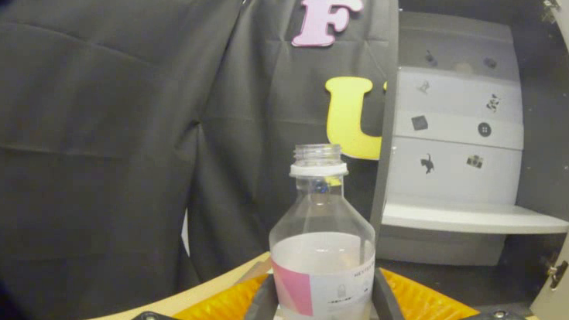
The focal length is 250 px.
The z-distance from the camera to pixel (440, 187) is 54.0cm.
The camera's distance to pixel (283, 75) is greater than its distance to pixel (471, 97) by 44.7cm.
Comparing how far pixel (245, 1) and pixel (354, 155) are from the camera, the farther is pixel (245, 1).
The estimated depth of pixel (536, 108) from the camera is 35.2cm.
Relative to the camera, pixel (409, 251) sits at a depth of 56.3cm.
